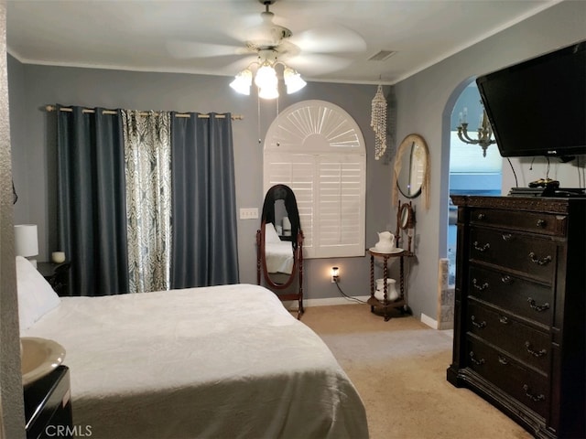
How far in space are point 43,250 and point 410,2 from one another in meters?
3.82

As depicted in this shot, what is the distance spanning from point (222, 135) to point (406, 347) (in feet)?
8.85

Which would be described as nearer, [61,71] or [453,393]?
[453,393]

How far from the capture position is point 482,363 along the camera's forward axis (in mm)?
2664

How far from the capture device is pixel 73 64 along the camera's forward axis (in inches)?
155

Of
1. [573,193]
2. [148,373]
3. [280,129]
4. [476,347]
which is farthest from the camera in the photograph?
[280,129]

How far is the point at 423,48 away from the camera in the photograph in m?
3.49

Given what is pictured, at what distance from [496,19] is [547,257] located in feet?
5.81

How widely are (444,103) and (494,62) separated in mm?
657

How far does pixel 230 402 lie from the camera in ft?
5.69

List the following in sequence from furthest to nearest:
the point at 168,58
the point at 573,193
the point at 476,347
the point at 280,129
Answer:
the point at 280,129
the point at 168,58
the point at 476,347
the point at 573,193

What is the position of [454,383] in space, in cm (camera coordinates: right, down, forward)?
(113, 115, 285)

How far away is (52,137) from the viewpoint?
3.94 m

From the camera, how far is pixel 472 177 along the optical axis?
17.9ft

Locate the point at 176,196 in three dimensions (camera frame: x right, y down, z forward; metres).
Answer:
(-1.18, -0.24, 4.11)

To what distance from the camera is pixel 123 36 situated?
10.4ft

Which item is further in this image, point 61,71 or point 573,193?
point 61,71

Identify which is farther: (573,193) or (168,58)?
(168,58)

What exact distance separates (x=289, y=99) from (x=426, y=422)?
132 inches

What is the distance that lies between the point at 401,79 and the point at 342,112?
2.37 ft

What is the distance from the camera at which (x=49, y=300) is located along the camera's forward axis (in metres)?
2.62

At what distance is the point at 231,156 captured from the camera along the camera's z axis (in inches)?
167

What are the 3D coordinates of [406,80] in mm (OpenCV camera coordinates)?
(1227, -1503, 4391)
